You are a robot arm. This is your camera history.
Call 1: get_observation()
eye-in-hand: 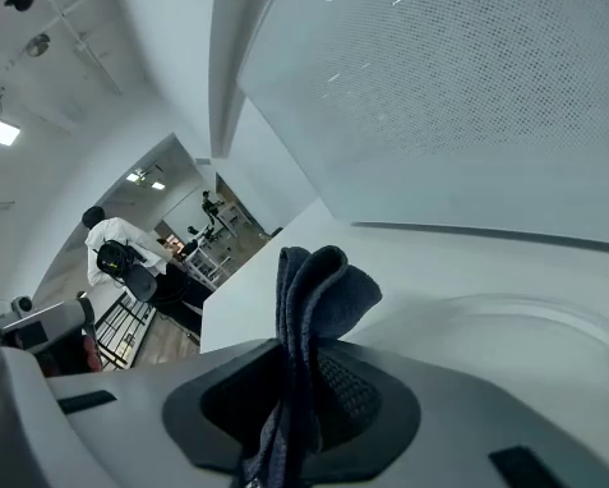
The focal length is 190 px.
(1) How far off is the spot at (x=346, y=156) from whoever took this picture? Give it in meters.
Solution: 0.18
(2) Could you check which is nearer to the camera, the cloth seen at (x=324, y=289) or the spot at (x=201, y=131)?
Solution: cloth seen at (x=324, y=289)
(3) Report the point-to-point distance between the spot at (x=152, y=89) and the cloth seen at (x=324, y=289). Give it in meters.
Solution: 3.47
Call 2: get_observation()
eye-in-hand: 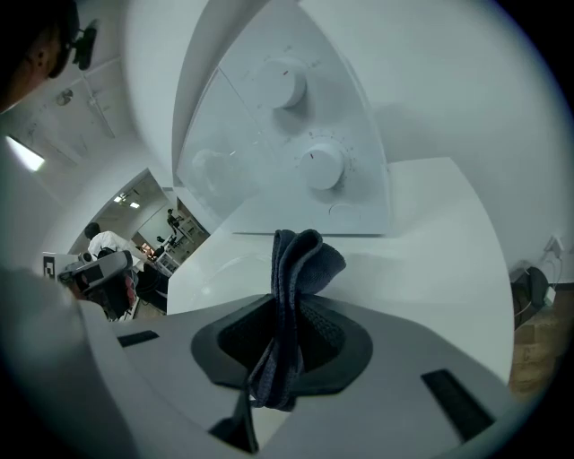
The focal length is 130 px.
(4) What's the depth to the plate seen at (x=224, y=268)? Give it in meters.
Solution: 0.30
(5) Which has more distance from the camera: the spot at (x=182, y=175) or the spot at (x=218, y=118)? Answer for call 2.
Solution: spot at (x=182, y=175)
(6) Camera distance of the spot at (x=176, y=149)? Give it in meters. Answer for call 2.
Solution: 1.00
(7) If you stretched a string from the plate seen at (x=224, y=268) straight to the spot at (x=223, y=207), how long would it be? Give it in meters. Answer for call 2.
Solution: 0.15
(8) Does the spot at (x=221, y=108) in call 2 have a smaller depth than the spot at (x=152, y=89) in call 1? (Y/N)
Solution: Y
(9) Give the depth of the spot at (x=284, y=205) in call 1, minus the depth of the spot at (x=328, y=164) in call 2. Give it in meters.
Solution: 1.96
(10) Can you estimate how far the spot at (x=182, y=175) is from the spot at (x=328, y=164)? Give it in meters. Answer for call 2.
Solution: 0.38
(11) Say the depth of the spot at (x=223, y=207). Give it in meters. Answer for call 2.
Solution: 0.31
